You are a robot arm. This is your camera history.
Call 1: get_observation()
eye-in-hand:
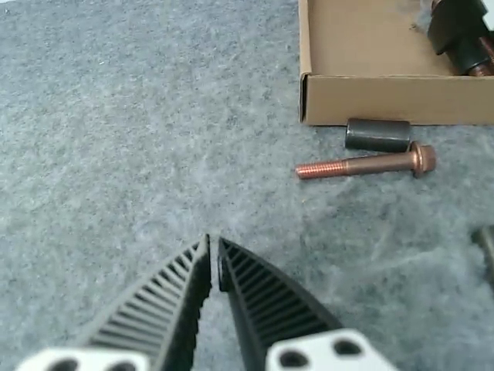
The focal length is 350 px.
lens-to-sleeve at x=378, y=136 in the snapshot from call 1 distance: 20.5 cm
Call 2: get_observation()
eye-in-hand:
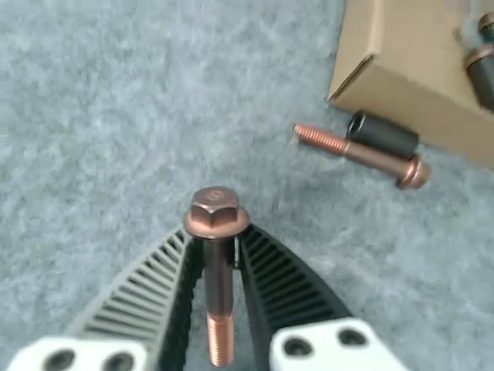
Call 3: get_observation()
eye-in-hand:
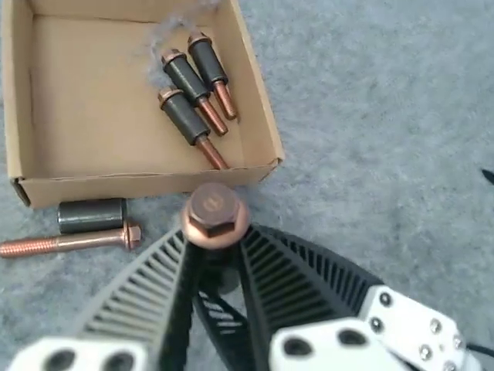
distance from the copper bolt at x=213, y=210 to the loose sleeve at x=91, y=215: 11.6 cm
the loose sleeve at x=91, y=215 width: 1.8 cm
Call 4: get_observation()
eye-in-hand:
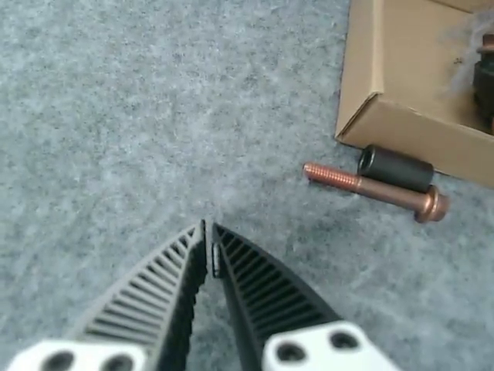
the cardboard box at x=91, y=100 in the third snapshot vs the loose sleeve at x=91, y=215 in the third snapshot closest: The loose sleeve
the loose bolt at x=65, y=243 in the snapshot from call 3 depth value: 20.2 cm
